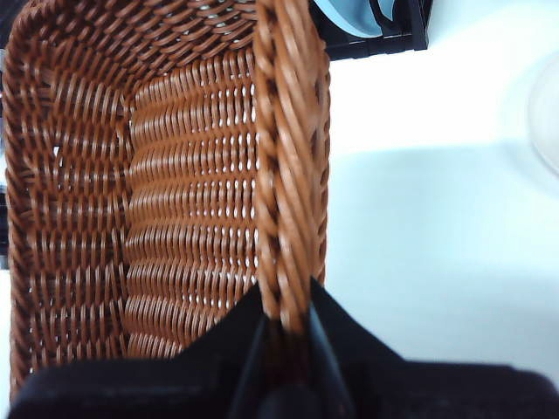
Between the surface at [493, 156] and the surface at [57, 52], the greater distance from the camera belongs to the surface at [493, 156].
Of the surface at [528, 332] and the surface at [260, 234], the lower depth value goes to the surface at [260, 234].
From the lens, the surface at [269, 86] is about 11.0 cm away.
